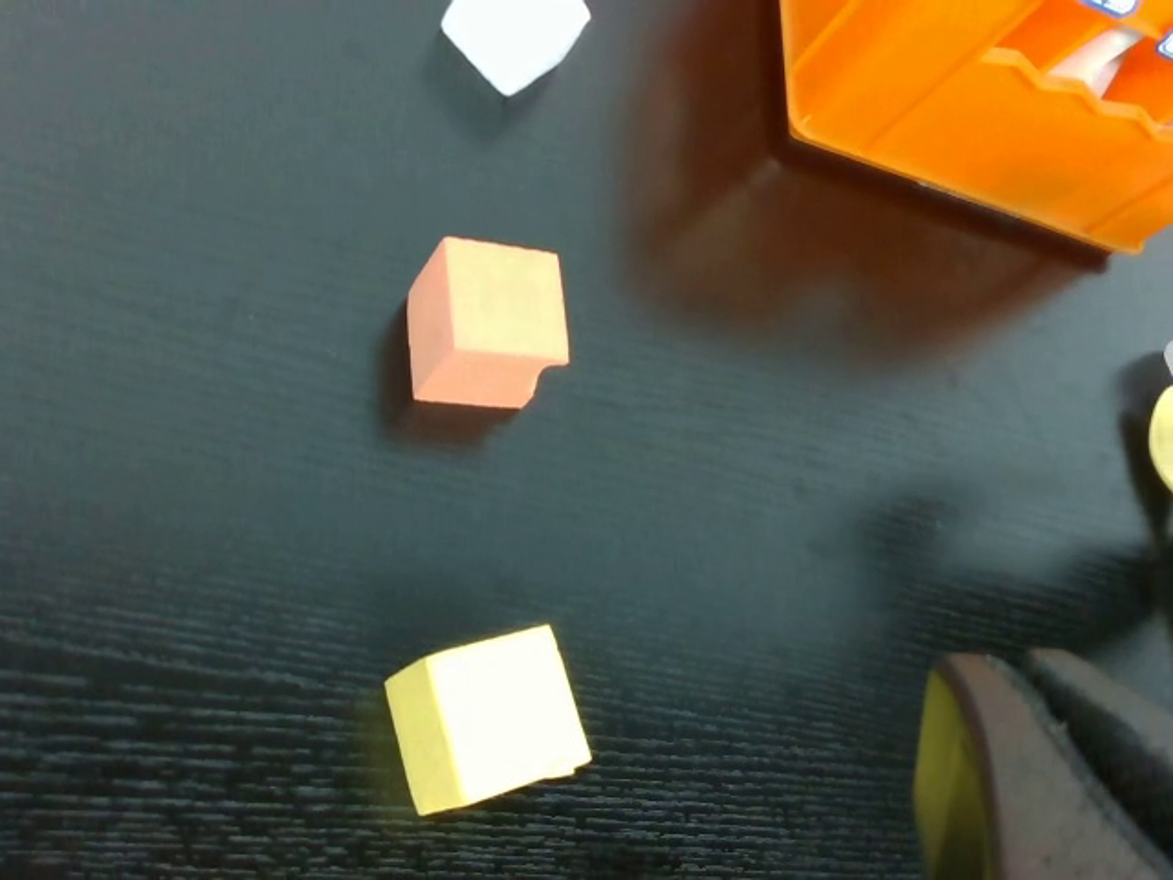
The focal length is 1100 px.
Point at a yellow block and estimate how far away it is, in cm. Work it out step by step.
Position in the image: (486, 717)
Endpoints: (399, 745), (573, 693)
Size in the image = √((573 − 399)² + (745 − 693)²) = 182 px
True size ≈ 4.9 cm
Distance from the camera = focal length × true size / size in the image = 1100 × 4.9 / 182 = 29.6 cm
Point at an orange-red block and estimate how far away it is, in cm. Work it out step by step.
Position in the image: (486, 321)
Endpoints: (488, 242), (488, 407)
Size in the image = 407 − 242 = 165 px
True size ≈ 5.3 cm
Distance from the camera = focal length × true size / size in the image = 1100 × 5.3 / 165 = 35.3 cm
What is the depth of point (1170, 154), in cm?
47.0
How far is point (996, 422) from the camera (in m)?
0.47
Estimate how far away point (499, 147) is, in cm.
40.1
